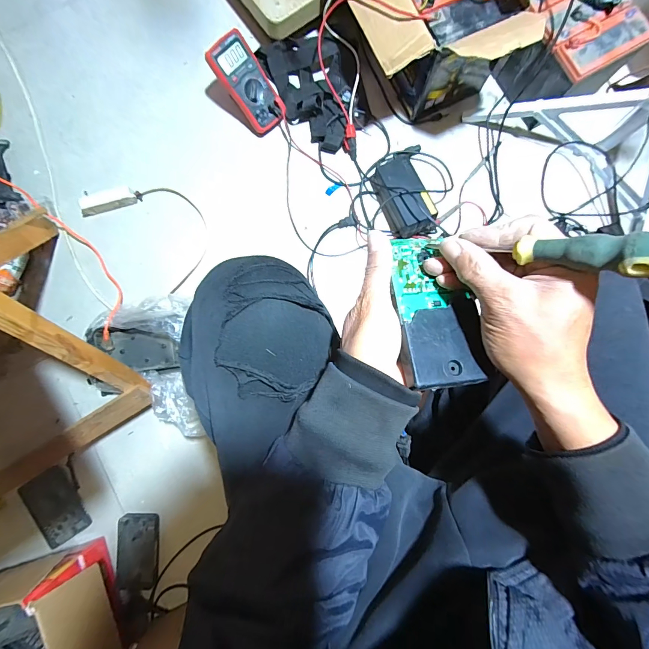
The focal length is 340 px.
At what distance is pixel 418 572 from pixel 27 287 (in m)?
0.98

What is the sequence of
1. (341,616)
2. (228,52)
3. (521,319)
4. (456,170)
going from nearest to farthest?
(521,319) → (341,616) → (228,52) → (456,170)

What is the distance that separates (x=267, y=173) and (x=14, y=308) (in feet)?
1.86

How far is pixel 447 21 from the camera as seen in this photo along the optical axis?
62.8cm

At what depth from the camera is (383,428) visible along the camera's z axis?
0.25m

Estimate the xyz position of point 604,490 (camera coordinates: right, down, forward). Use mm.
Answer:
(183, 108, 224)

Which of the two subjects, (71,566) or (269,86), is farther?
(269,86)

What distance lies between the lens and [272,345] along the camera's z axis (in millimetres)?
285

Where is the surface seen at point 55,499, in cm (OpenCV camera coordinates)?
(-59.7, 38.7, 75.7)

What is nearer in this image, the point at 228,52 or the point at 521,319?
the point at 521,319

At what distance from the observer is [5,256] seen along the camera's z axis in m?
0.60

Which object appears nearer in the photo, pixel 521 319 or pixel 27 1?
pixel 521 319

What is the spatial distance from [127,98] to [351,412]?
97.2cm

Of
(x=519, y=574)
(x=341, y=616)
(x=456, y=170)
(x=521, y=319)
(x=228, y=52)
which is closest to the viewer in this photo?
(x=521, y=319)

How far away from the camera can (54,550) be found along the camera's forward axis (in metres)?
0.73

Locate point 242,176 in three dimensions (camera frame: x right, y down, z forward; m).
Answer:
(-0.202, -0.365, 0.841)

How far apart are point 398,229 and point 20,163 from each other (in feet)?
2.96

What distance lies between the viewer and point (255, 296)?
28.4 cm

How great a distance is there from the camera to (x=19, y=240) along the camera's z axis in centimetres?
66.1

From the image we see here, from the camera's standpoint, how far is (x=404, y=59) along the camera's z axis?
640 mm

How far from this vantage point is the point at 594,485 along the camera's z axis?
225mm

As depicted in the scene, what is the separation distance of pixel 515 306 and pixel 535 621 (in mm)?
199

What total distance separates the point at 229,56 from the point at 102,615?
3.734ft
